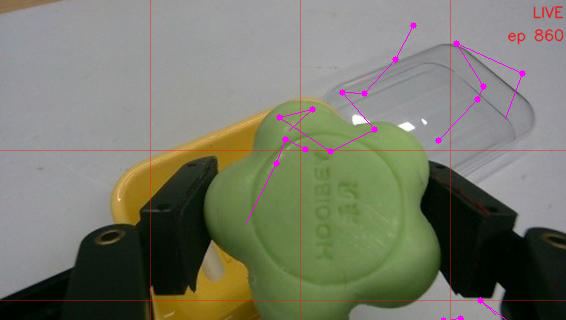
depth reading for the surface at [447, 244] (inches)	3.2
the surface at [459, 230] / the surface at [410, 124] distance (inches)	11.1
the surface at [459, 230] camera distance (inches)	3.0
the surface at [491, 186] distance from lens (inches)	11.5
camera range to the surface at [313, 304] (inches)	2.6
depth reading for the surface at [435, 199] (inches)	3.4
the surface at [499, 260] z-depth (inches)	2.8
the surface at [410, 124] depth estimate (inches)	13.2
